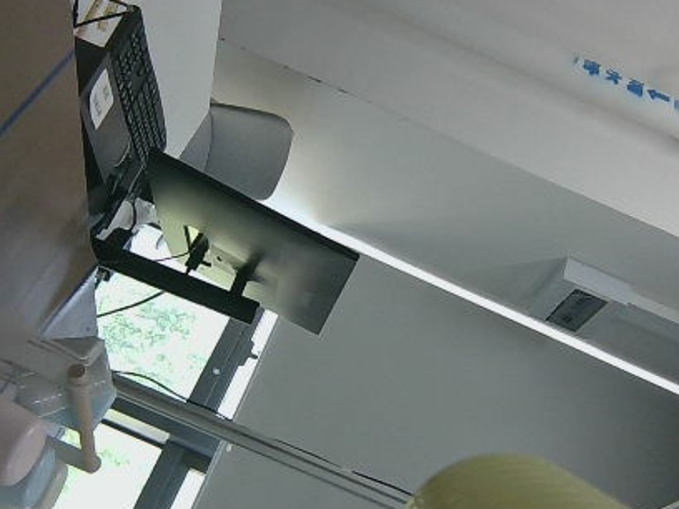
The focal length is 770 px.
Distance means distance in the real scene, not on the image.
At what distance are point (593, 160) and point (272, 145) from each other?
101.7cm

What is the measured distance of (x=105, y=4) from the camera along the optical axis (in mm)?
1047

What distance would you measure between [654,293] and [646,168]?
44.6 cm

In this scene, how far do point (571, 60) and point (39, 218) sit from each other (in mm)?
2030

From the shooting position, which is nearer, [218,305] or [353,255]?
[353,255]

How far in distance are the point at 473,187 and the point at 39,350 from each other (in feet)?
6.69

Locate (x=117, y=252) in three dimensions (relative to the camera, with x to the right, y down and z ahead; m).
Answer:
(-0.357, -0.004, 1.246)

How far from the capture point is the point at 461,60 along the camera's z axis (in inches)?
100.32

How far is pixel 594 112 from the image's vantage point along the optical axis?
255.2 cm

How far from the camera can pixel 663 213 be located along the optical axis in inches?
95.31

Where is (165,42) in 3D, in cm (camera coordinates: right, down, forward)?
(-29.9, -36.5, 134.1)

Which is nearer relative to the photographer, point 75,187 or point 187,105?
point 75,187

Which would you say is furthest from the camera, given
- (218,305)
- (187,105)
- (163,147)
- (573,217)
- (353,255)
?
(573,217)

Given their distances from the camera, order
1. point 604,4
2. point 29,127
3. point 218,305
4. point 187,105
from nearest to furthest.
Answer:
point 29,127 → point 218,305 → point 187,105 → point 604,4

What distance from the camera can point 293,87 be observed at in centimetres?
245.4

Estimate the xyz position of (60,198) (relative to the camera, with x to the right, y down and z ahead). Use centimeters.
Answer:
(-32.2, -6.4, 89.7)

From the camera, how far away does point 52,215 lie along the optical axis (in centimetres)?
89.4

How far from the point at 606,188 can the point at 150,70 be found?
1616 mm

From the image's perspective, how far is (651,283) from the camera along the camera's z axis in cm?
260.7

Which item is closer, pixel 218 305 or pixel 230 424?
pixel 218 305

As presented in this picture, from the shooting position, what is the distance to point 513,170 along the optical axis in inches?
95.08

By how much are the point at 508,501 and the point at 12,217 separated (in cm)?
73.3

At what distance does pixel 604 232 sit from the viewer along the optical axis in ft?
8.17
